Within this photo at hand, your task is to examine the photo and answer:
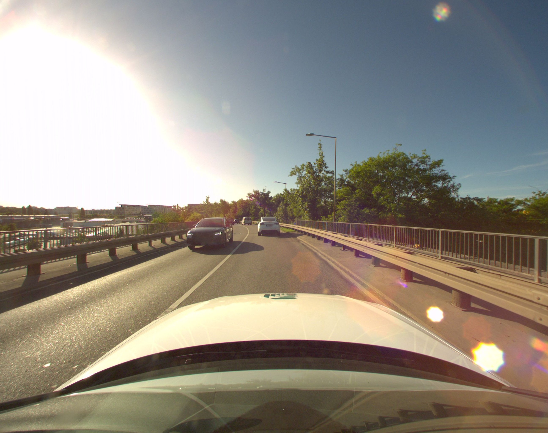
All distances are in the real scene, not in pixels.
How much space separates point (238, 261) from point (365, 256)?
4349 millimetres

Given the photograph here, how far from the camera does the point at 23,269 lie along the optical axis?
5.92 meters

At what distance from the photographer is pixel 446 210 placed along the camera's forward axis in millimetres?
17492

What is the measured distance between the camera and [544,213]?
17856 mm

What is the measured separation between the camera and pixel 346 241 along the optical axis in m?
7.33

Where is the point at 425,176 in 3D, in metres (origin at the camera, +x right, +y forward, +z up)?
(12.89, 17.93, 3.38)

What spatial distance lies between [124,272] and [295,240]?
9.08 meters

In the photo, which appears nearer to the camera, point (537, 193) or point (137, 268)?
point (137, 268)

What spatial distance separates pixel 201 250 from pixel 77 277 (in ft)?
15.4

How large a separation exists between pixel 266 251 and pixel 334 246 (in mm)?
3160

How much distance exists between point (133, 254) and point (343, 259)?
844cm

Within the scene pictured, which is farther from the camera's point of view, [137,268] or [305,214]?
[305,214]

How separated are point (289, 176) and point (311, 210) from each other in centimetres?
791

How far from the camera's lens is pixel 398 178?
1691cm

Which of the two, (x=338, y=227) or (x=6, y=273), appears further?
(x=338, y=227)

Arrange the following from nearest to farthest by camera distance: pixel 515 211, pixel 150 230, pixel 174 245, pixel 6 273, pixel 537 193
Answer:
pixel 6 273 → pixel 174 245 → pixel 150 230 → pixel 515 211 → pixel 537 193

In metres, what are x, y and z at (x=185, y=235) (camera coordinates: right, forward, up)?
(-7.98, 17.69, -1.73)

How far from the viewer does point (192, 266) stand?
6.55 meters

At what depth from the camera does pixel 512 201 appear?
23.2m

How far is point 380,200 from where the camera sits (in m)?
17.9

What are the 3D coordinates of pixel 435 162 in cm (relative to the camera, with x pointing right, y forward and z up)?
(1531, 1995, 510)

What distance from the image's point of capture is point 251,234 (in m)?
19.2

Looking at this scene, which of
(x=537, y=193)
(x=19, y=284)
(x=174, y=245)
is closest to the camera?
(x=19, y=284)
